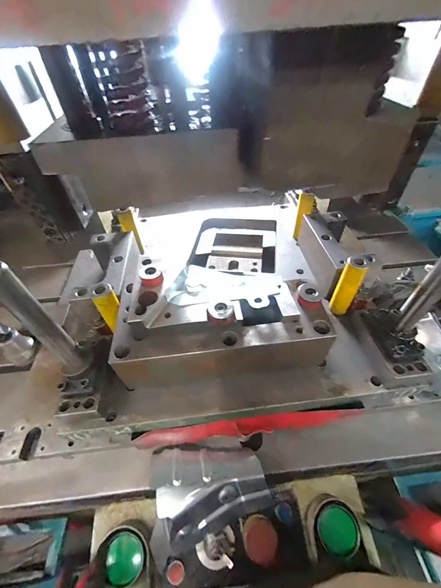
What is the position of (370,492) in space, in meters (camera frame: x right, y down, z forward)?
(0.316, 0.416, 0.539)

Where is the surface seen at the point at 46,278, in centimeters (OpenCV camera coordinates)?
(-70.3, -6.4, 103.8)

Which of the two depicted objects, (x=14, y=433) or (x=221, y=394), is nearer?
(x=221, y=394)

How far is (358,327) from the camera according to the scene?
1.825 feet

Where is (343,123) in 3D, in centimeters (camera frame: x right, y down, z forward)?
(9.0, -12.5, 18.7)

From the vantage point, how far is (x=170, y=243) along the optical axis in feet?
2.662

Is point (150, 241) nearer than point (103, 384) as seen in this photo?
No

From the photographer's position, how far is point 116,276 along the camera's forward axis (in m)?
0.565

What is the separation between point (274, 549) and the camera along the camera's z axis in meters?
0.437

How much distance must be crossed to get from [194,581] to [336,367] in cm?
44.2

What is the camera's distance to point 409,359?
448 mm

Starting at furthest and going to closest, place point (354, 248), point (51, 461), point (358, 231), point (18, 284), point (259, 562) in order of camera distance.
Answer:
point (358, 231), point (354, 248), point (51, 461), point (259, 562), point (18, 284)

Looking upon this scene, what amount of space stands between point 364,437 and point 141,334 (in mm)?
545

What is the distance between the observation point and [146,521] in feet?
1.588

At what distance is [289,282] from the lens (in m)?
0.510

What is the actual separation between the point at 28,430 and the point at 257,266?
68.3 cm

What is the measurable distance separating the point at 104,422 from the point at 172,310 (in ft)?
0.766

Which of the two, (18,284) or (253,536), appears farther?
(253,536)

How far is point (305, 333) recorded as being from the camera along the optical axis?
0.438m

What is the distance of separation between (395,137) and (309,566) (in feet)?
2.078

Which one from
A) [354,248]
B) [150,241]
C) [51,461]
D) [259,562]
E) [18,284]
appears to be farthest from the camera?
[354,248]

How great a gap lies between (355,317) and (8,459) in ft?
2.547

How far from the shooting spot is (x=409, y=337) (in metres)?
0.446
